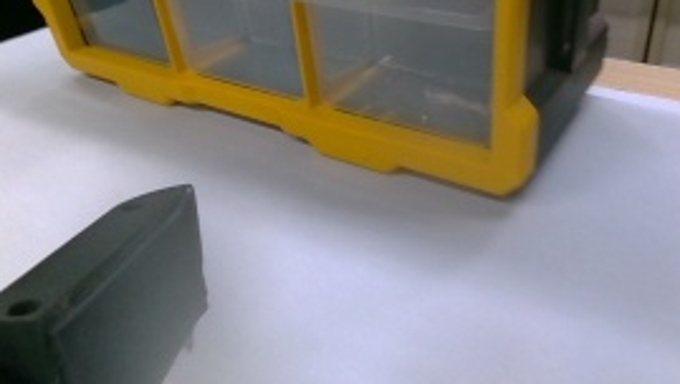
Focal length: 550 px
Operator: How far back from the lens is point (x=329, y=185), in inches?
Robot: 12.1 inches or so.
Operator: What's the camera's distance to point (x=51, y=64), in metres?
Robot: Somewhere near 0.507 metres.
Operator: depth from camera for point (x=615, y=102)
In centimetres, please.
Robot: Approximately 34.2 centimetres.
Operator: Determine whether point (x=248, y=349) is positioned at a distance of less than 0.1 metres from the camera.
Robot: no
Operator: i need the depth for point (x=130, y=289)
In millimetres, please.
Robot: 76 millimetres, roughly.
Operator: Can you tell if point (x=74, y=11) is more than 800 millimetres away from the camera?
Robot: no
